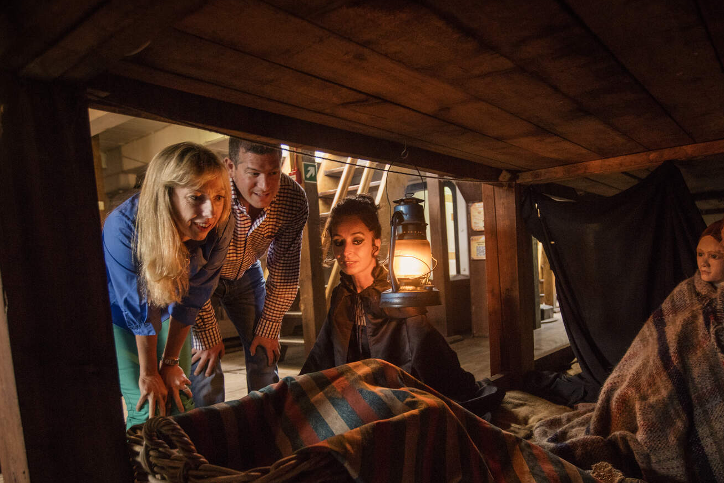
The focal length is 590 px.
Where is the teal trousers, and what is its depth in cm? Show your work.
Location: (134, 371)
Edges: (131, 332), (146, 421)
Size in the image = sqrt((146 - 131)**2 + (421 - 332)**2) = 90 px
Real size ~ 27.2 cm
Distance = focal length * real size / size in the image = 590 * 27.2 / 90 = 178.3 cm
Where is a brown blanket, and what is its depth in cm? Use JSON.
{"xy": [684, 402], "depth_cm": 171.7}
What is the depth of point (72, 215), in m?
1.07
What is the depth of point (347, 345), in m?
2.28
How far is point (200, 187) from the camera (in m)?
1.55
